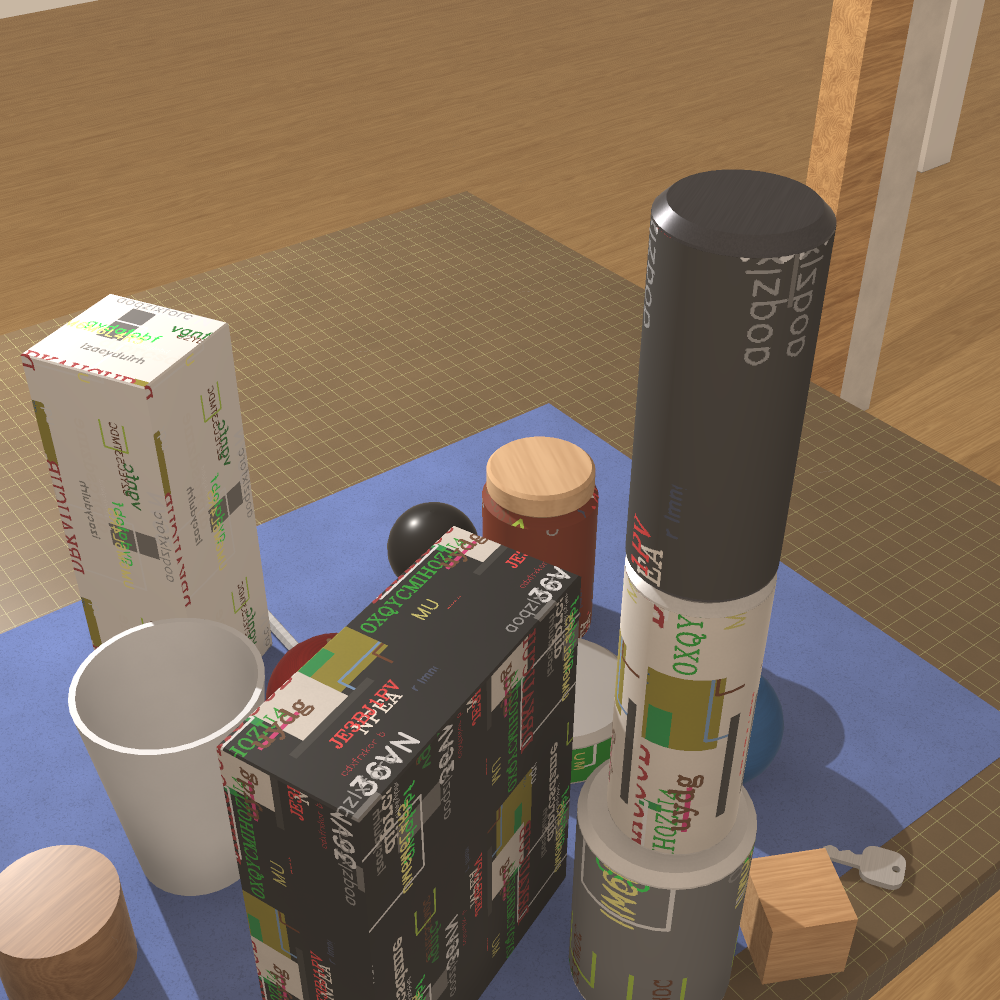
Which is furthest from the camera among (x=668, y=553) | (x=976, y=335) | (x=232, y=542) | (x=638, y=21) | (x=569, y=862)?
(x=638, y=21)

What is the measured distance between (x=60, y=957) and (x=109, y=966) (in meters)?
0.030

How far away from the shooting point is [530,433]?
0.958m

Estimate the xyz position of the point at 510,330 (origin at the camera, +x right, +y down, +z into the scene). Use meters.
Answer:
(0.009, -0.139, 1.079)

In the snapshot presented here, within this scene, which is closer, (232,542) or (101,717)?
(101,717)

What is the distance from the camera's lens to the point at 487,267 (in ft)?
3.836

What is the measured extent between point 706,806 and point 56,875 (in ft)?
0.968

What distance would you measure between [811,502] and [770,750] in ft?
0.894

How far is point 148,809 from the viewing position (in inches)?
23.16

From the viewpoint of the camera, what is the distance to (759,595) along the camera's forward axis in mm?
448

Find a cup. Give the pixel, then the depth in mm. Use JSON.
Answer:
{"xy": [163, 709], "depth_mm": 648}

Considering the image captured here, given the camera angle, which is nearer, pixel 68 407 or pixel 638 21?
pixel 68 407

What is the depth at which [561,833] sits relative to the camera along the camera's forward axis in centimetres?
61.8

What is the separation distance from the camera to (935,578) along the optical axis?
83.0 cm

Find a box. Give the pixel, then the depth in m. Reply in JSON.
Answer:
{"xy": [412, 783], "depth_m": 0.456}

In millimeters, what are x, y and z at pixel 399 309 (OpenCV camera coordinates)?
(-84, -160, 1107)

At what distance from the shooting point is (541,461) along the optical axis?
2.390ft

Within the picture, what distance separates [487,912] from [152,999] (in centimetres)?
16.1

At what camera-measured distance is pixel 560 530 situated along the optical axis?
71.4cm
